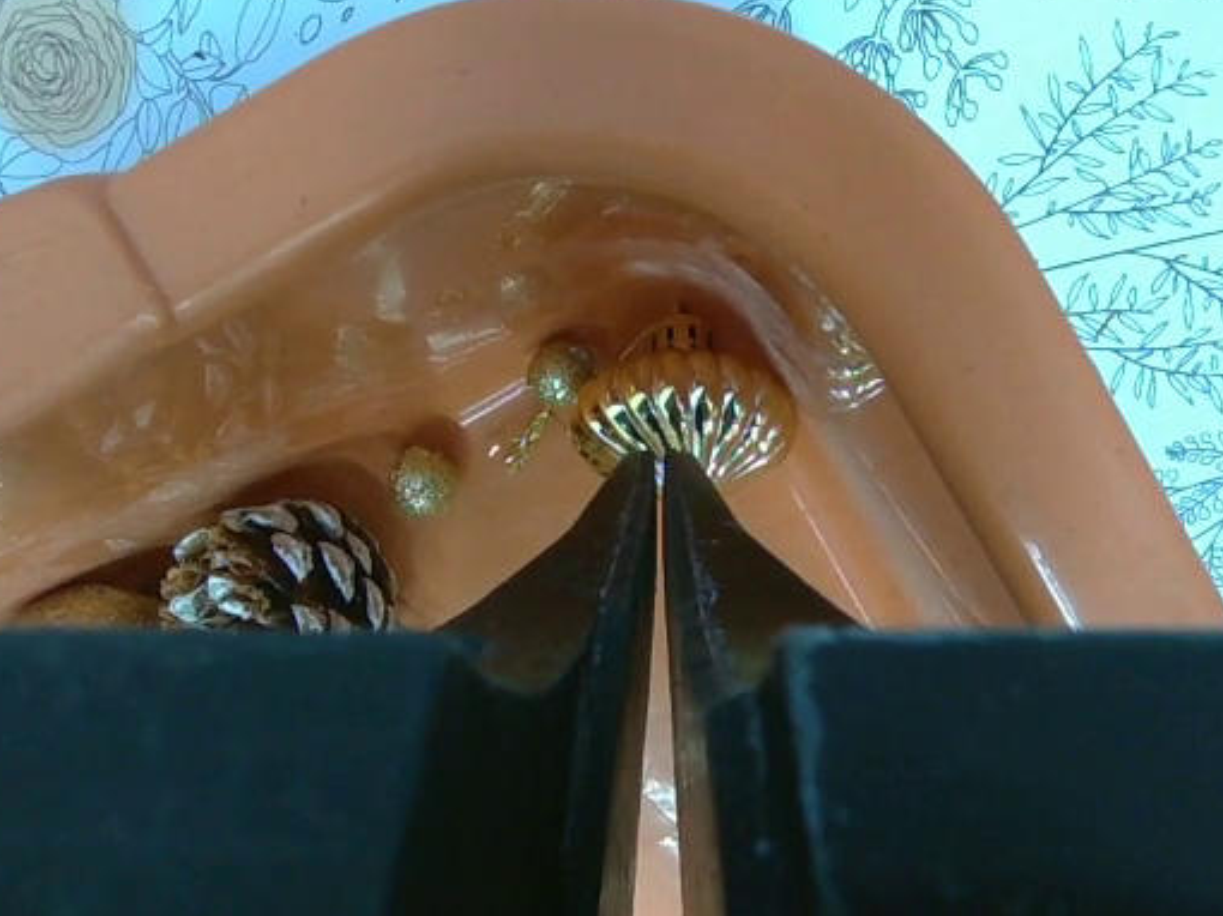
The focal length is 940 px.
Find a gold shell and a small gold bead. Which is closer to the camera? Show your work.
Gold shell: pixel (706, 406), depth ≈ 14.9 cm
Small gold bead: pixel (423, 480), depth ≈ 18.2 cm
Depths: 14.9 < 18.2
Answer: gold shell
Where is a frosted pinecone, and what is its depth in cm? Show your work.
Position in the image: (296, 564)
Edge pixels: (173, 567), (387, 567)
Size in pixels = 387 - 173 = 214 px
Physical size ≈ 3.9 cm
Distance = focal length × physical size / size in pixels = 940 × 3.9 / 214 = 17.1 cm
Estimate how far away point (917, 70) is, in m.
0.180
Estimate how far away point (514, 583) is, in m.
0.092
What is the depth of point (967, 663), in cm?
3.3
